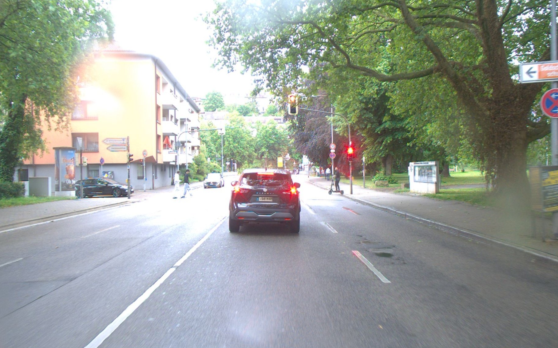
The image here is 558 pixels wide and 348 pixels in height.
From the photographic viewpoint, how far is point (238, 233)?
12314 mm

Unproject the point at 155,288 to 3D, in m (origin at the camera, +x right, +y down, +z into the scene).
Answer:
(-1.65, 1.46, 6.62)

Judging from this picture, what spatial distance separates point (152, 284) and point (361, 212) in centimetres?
1415

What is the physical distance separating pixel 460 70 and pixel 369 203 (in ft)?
25.9

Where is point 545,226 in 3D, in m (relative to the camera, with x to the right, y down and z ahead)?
(6.79, 1.27, 12.58)

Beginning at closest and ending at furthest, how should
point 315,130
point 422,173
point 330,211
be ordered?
point 330,211
point 422,173
point 315,130

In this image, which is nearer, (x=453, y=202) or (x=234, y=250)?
(x=234, y=250)

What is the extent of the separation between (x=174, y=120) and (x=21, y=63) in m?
39.4

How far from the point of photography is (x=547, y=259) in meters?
9.03

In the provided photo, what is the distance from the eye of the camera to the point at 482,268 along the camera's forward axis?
8.25 metres

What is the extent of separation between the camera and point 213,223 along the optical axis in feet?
49.1

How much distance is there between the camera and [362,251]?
9847mm

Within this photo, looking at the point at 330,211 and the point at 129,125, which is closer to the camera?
the point at 330,211

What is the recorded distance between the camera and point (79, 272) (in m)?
7.93

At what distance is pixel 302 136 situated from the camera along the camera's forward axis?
231 feet

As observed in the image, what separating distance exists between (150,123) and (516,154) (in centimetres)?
3262

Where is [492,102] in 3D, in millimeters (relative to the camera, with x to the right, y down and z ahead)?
(9204, -2926, 21244)

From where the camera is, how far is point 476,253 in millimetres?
9798

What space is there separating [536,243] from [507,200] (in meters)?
9.21

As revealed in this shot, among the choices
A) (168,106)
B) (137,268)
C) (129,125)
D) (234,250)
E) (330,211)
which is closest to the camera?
(137,268)

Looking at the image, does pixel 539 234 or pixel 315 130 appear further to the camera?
pixel 315 130

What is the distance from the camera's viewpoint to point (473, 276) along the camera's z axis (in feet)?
24.6

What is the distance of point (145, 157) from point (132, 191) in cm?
683
